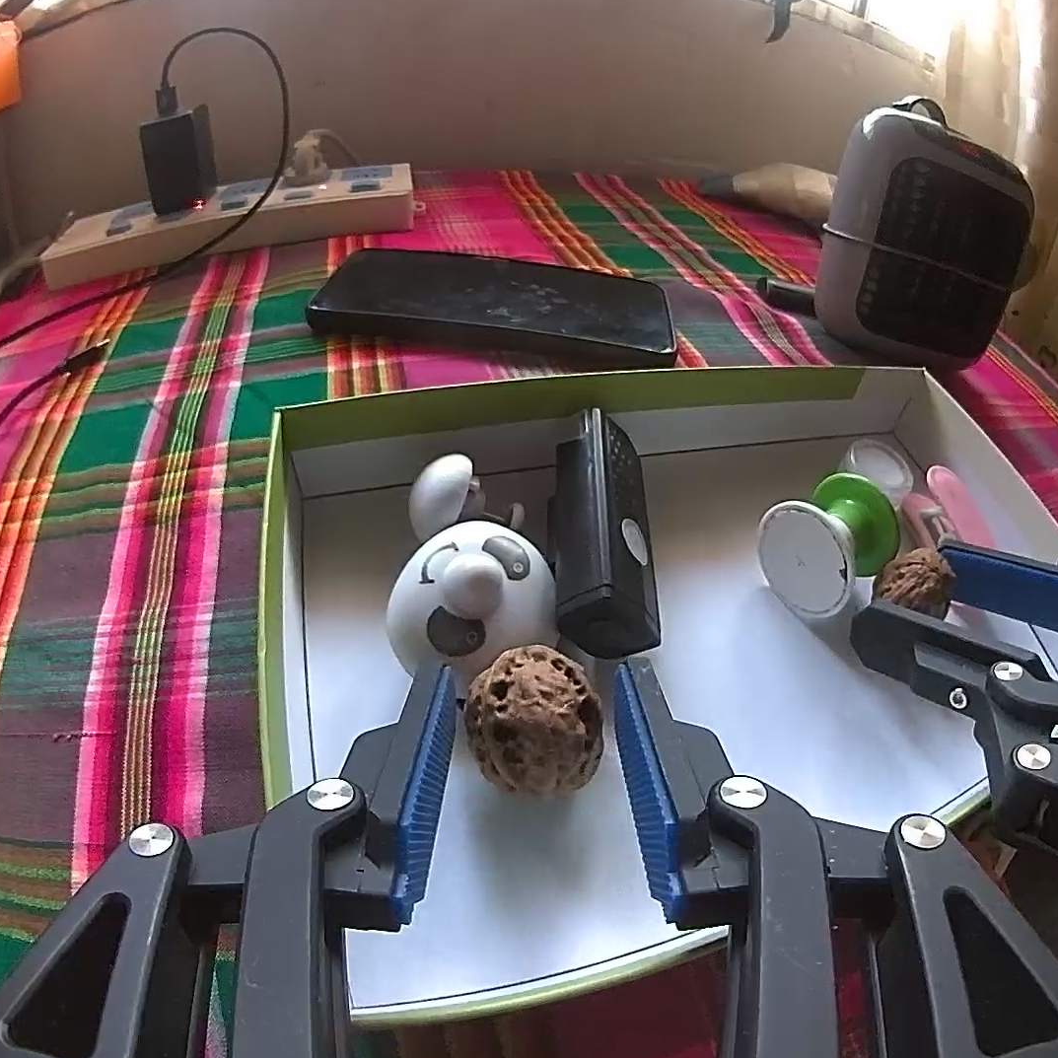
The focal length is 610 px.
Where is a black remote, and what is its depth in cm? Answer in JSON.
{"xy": [603, 542], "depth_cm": 14.0}
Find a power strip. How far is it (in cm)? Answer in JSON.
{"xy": [227, 227], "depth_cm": 29.8}
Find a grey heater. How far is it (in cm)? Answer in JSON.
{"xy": [921, 232], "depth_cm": 22.4}
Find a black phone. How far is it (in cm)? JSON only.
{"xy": [496, 307], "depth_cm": 24.8}
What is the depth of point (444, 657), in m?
0.130
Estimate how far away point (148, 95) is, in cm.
32.4
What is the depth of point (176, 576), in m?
0.157
